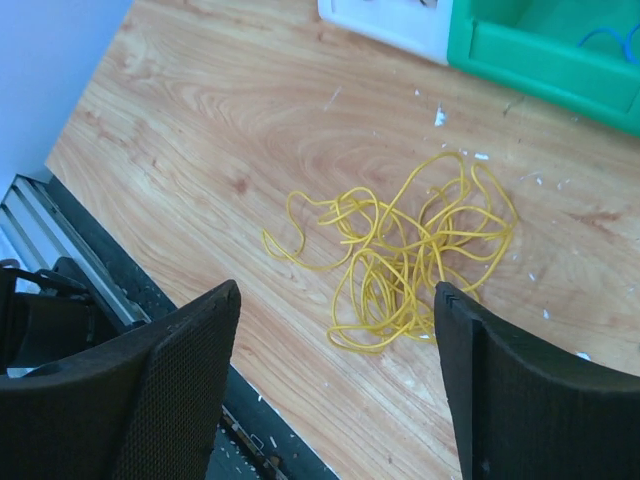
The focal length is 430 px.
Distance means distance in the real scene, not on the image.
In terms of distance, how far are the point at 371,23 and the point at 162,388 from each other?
26.7 cm

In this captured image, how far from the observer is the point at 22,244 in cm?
55.5

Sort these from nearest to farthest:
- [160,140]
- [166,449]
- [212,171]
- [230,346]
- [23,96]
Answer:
[166,449] < [230,346] < [212,171] < [160,140] < [23,96]

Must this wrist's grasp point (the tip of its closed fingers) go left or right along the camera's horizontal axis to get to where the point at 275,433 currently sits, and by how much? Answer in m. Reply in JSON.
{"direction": "left", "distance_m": 0.036}

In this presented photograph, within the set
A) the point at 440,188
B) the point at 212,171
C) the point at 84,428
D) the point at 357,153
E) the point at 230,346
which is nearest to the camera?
the point at 84,428

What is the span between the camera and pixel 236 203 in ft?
1.20

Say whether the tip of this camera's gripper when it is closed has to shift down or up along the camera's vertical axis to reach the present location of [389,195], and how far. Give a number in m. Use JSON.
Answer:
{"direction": "up", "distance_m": 0.048}

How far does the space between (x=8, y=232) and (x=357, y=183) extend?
51.2 cm

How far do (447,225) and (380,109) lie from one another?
10.4 centimetres

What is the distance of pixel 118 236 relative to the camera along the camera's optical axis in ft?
1.47

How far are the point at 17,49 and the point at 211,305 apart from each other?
23.15 inches

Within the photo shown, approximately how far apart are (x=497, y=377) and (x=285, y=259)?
245 mm

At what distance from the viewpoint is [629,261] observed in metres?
0.20

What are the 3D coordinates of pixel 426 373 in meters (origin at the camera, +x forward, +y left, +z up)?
(0.243, -0.061, -0.077)

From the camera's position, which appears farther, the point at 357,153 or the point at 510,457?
the point at 357,153

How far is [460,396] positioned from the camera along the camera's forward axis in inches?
4.42

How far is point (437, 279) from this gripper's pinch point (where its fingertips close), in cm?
12.1

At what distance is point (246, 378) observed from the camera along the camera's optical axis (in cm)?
31.4

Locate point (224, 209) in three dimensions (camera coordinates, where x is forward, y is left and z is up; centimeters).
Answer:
(37.1, 8.0, 2.6)

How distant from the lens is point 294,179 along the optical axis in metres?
0.34

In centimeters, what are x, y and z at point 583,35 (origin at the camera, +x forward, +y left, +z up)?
(23.5, -15.3, 11.9)

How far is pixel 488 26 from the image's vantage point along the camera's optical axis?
0.728 feet

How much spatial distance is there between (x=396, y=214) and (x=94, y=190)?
0.37m

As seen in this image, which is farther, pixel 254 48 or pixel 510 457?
pixel 254 48

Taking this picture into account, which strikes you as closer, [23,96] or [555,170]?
[555,170]

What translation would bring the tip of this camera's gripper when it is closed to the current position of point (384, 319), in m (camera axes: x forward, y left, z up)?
(0.114, -0.034, -0.030)

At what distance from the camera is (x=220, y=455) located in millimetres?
312
